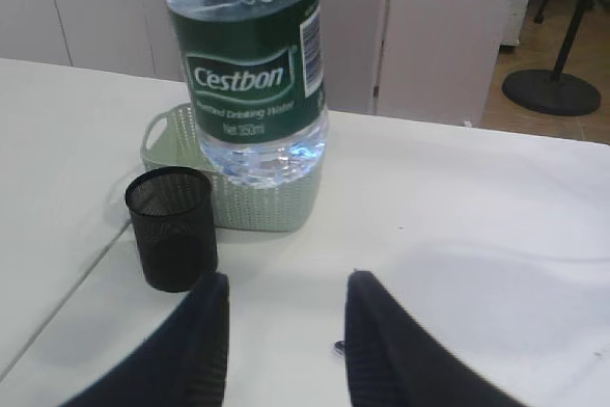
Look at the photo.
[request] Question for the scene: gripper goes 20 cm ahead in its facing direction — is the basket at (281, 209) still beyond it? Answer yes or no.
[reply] yes
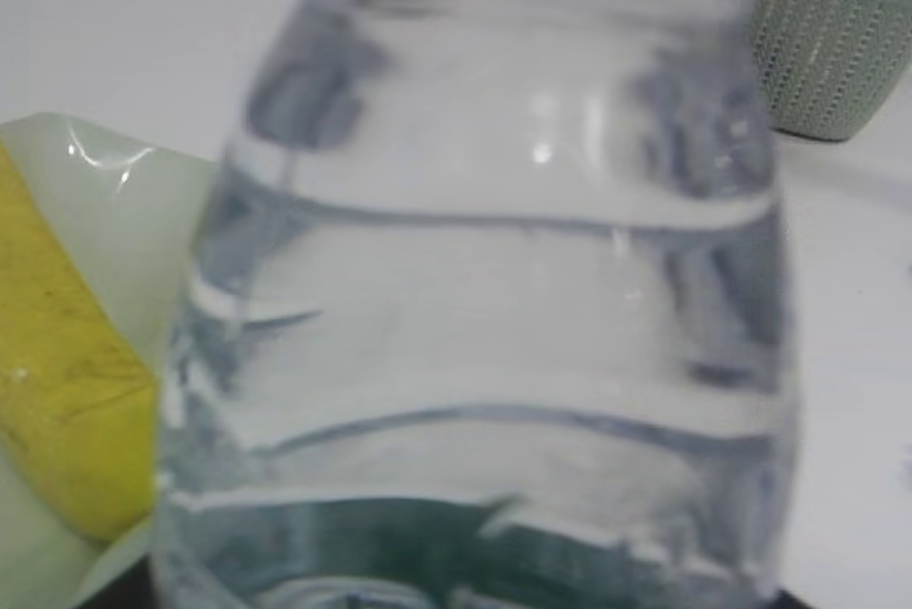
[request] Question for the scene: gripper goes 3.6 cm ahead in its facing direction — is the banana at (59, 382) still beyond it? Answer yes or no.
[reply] yes
